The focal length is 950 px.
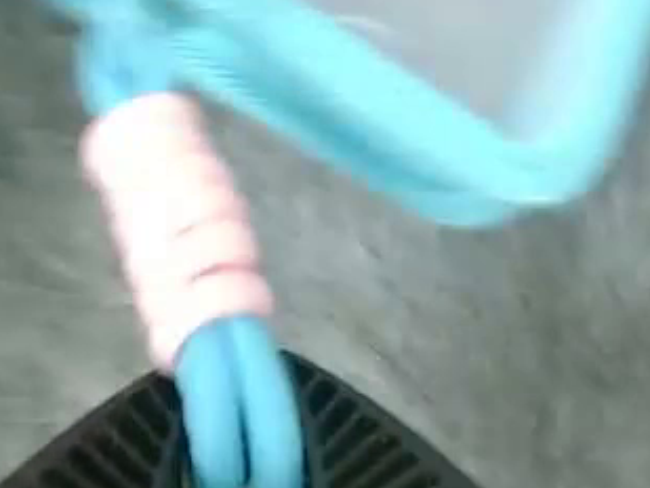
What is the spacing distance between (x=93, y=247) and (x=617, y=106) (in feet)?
0.436

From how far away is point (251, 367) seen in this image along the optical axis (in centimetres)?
11.8

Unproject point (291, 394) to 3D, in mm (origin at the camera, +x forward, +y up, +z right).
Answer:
(120, -19, -4)

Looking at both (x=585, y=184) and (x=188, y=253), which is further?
(x=585, y=184)

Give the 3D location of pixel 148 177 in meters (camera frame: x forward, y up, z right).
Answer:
(0.124, 0.009, -0.023)

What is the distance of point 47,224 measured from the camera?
0.222 metres

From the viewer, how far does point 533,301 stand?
0.237 meters

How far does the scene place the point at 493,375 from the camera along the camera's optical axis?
23.6 centimetres

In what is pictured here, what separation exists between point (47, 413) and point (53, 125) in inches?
2.67

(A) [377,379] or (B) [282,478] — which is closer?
(B) [282,478]

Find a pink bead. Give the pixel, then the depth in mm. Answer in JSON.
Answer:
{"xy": [173, 221], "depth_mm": 122}

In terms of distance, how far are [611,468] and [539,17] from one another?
114mm

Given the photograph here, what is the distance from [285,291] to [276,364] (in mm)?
109

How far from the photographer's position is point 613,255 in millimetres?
239

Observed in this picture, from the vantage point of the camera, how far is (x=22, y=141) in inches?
8.68

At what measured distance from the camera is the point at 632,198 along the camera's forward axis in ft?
0.782

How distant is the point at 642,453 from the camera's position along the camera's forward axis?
0.242 m
